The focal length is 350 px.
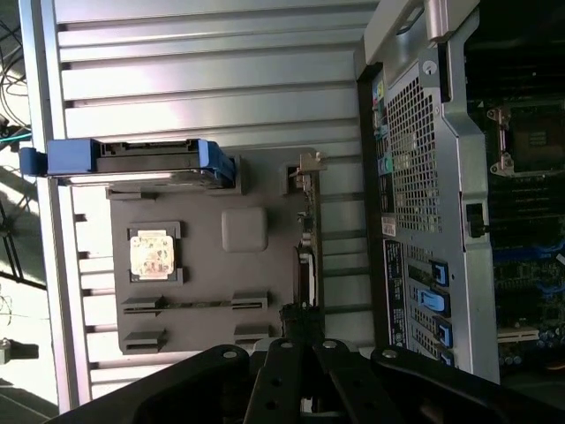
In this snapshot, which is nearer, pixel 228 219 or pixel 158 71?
pixel 228 219

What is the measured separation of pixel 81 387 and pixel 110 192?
22.1 cm

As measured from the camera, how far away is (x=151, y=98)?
14.32 inches

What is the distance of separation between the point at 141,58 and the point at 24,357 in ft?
4.29

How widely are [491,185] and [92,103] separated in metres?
0.42

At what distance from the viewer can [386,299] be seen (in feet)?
1.17

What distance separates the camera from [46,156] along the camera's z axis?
0.22 metres

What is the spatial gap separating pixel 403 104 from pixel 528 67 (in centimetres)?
18.1

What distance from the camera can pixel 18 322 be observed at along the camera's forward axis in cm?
119.7

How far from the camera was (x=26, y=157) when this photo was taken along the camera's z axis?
20.1 centimetres

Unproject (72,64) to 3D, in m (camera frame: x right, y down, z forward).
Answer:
(-0.220, -0.160, 0.363)

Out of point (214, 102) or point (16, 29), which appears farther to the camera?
point (16, 29)

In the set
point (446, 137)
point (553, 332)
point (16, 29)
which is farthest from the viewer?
point (16, 29)

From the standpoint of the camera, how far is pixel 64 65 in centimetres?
36.3

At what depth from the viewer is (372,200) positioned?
0.35 meters

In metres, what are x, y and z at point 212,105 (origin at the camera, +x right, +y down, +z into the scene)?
(-0.073, -0.116, 0.364)

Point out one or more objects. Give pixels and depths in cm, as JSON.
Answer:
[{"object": "gpu", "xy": [308, 239], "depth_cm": 29.8}, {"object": "case wall", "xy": [424, 177], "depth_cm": 24.9}]

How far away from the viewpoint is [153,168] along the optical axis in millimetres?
213
